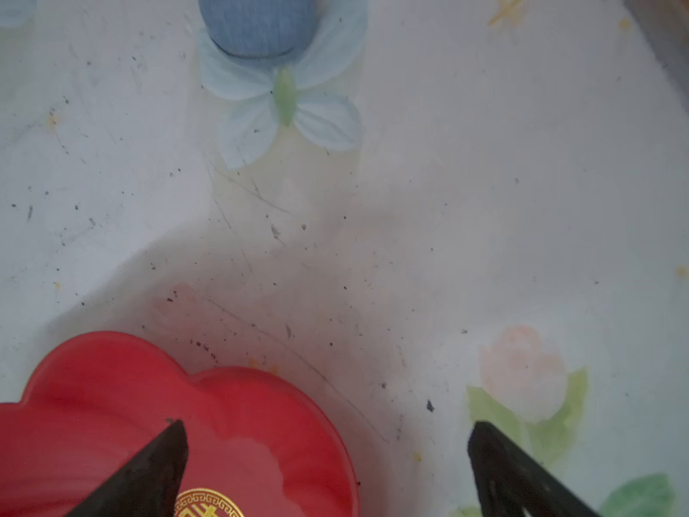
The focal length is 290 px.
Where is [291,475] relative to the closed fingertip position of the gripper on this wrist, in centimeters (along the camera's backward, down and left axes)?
(-6.4, 5.8, 2.4)

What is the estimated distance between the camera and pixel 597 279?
0.495 feet

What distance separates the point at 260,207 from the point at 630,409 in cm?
21.4

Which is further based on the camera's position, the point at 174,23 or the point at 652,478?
the point at 174,23

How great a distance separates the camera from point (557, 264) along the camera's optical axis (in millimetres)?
153

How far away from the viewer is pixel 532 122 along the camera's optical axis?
0.517 ft

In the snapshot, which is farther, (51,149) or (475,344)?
(51,149)

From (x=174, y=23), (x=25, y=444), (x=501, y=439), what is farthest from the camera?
(x=174, y=23)

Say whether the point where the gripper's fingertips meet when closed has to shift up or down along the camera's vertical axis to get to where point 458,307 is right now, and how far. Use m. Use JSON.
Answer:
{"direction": "up", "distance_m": 0.030}

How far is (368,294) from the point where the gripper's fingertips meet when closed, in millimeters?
81

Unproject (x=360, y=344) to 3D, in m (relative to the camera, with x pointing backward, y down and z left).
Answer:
(-0.160, 0.046, -0.008)

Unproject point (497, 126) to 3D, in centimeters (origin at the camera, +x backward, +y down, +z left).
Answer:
(-15.9, -6.3, -7.9)

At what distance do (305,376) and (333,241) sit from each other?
74 mm

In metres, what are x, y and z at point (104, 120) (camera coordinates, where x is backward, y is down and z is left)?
(-0.183, -0.083, 0.155)

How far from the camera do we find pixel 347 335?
0.529ft

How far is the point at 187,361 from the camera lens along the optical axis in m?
0.170

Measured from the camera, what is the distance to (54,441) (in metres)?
0.141

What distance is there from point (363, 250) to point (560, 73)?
5.06 inches

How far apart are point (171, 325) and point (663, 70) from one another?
28.8 centimetres

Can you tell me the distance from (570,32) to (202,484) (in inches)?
12.03

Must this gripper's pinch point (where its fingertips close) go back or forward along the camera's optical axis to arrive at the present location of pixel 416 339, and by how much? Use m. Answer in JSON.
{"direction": "forward", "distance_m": 0.066}

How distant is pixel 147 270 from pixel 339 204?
0.414 feet

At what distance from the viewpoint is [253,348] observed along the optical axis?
0.166 metres

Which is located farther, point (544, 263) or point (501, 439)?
point (544, 263)

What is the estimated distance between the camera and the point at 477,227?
158mm

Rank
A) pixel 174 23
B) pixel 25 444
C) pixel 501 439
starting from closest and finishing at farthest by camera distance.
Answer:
pixel 501 439
pixel 25 444
pixel 174 23

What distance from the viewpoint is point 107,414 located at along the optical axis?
148 millimetres
